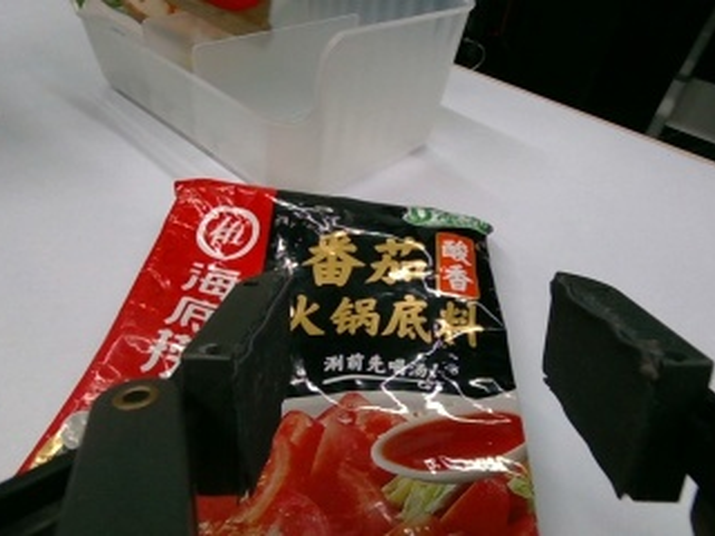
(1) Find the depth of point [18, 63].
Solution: 0.373 m
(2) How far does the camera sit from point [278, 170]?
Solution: 0.248 m
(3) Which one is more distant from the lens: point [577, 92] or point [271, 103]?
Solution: point [577, 92]
